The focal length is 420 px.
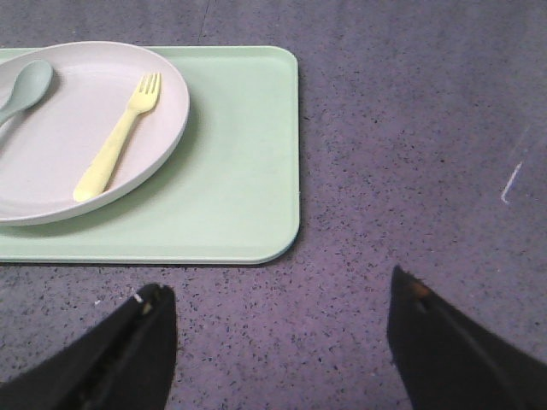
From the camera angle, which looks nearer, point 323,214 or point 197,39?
point 323,214

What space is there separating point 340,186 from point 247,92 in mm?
145

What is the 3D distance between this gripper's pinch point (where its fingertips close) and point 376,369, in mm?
161

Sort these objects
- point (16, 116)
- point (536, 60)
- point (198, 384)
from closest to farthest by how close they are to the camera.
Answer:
point (198, 384), point (16, 116), point (536, 60)

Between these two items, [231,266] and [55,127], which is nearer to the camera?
[231,266]

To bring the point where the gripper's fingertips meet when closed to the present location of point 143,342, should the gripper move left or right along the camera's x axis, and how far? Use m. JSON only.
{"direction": "left", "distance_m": 0.031}

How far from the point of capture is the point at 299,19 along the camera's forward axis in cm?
50.3

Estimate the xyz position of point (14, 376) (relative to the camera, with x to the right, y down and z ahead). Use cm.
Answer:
(-15.4, 10.9, 25.4)

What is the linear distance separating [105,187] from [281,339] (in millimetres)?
185

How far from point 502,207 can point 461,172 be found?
4.2cm

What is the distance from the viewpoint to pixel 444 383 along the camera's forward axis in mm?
83

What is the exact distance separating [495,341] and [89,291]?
26.8 centimetres

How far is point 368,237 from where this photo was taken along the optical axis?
0.31 meters

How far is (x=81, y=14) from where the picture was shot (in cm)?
52.6

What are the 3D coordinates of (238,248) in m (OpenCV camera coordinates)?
(-0.024, 0.038, 0.302)

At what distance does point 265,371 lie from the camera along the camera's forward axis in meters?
0.25

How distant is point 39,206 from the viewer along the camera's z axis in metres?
0.33

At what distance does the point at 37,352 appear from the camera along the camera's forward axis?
0.862 feet

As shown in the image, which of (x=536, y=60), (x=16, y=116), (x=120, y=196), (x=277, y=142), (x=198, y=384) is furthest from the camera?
(x=536, y=60)

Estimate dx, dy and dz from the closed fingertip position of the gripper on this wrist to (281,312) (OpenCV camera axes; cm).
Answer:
(0.4, 4.4, 15.6)

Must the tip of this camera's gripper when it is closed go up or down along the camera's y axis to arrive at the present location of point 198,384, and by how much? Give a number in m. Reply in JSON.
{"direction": "down", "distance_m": 0.079}

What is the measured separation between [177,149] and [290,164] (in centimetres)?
10.1

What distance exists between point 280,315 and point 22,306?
0.17 meters

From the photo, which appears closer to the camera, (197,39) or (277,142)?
(277,142)

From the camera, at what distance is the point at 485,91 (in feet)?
1.33

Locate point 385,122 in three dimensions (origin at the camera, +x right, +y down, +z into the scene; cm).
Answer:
(10.5, -6.6, 38.3)

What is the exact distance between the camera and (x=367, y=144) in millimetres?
366
